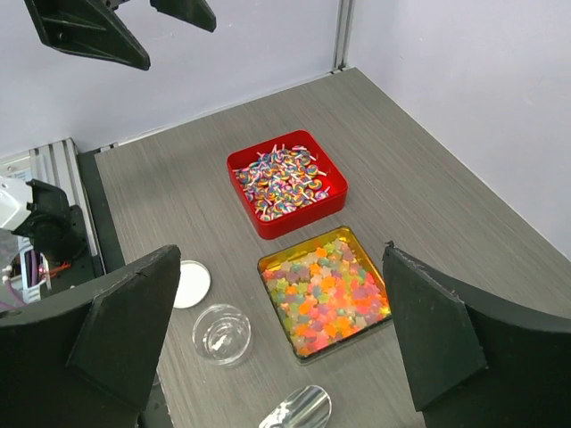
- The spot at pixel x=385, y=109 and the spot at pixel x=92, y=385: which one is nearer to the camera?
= spot at pixel x=92, y=385
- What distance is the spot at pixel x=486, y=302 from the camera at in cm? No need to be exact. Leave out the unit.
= 8
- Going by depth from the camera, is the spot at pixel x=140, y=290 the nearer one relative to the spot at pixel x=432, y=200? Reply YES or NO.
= YES
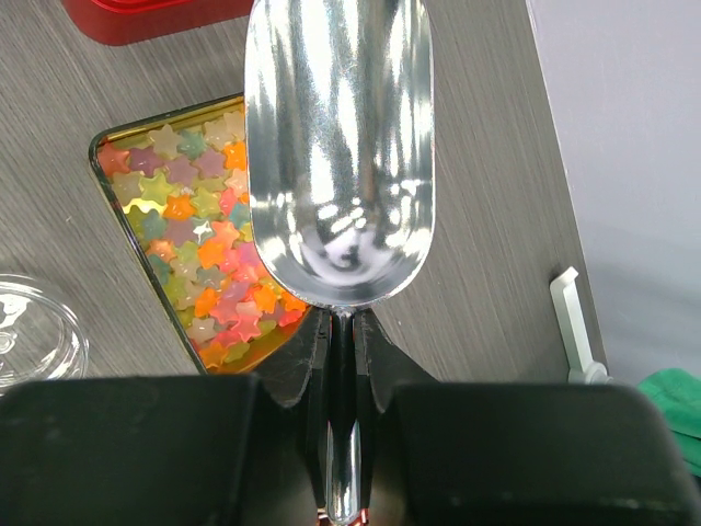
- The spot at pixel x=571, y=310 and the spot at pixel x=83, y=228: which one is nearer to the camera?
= spot at pixel x=83, y=228
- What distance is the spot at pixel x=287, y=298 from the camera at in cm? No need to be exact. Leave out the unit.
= 34
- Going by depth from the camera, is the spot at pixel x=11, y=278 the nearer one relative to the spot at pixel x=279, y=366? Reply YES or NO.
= NO
